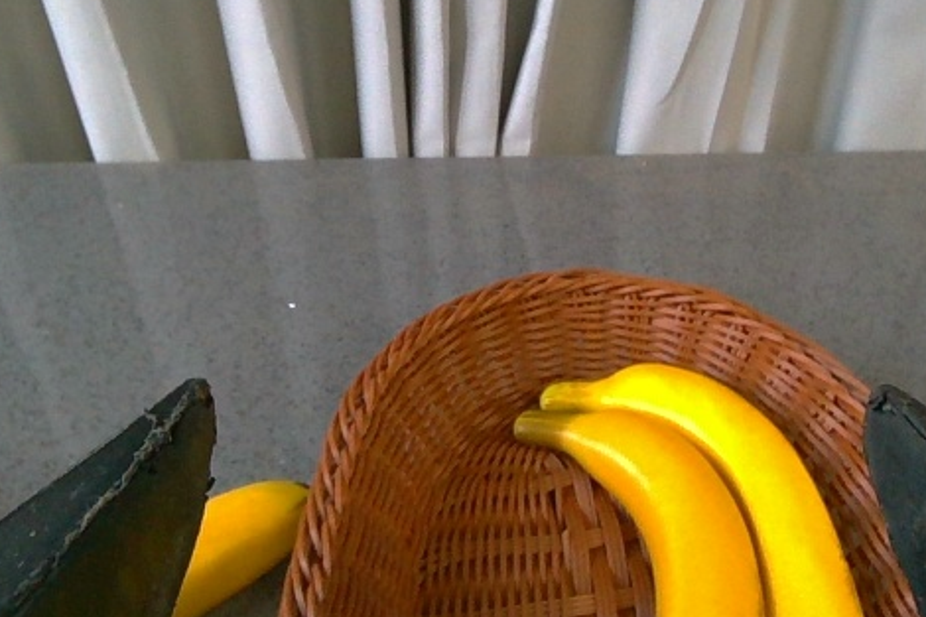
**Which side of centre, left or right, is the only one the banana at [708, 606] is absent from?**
left

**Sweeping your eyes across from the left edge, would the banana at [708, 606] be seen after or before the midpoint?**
after

